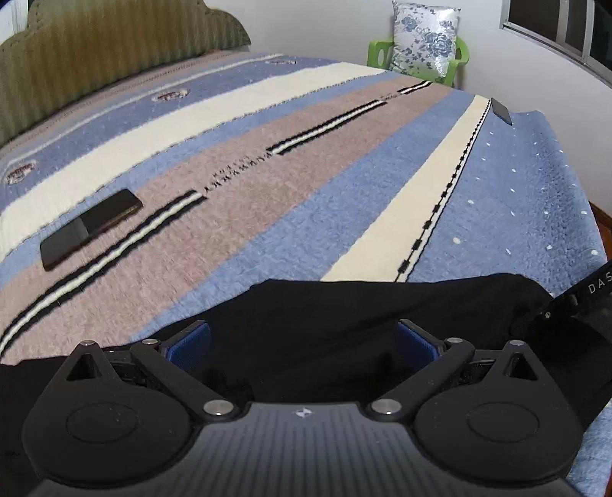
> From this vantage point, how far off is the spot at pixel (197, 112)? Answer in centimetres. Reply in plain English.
The distance from the camera to the spot at pixel (197, 112) is 58.8 cm.
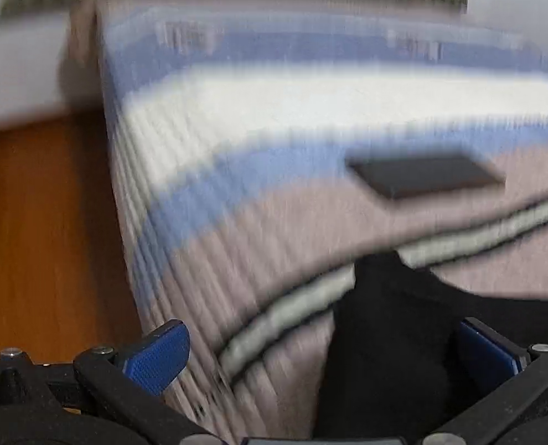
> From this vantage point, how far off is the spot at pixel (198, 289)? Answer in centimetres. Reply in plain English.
The distance from the camera to the spot at pixel (198, 289) is 27.3 cm.
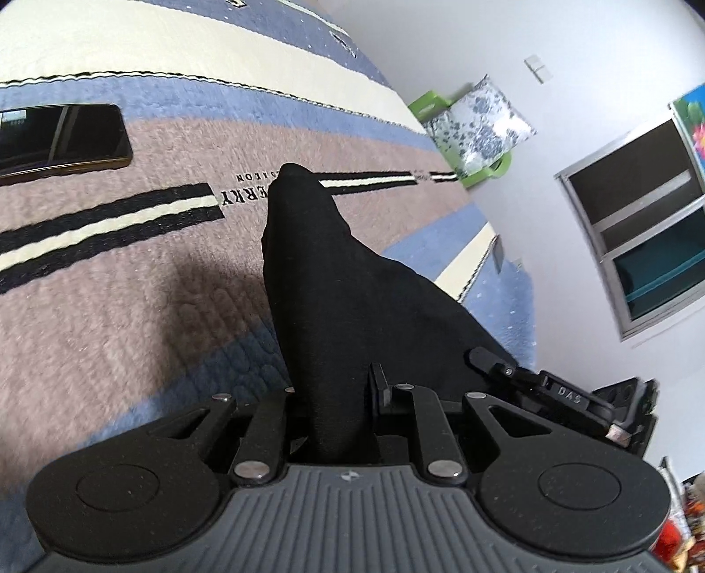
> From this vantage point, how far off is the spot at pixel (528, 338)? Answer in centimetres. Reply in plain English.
The distance from the camera to the spot at pixel (528, 338) is 66.8 cm.
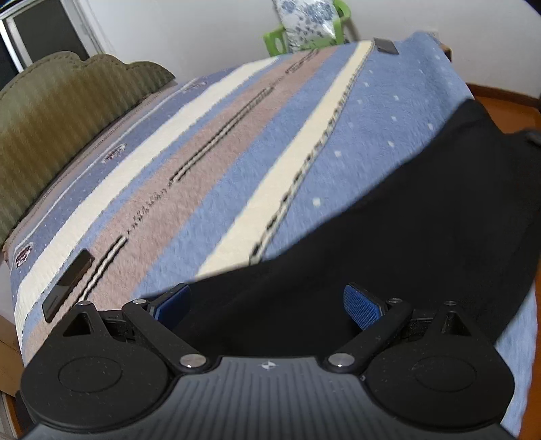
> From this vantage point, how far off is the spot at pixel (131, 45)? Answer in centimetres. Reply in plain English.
The distance from the camera to the spot at pixel (131, 45) is 142.1 cm.
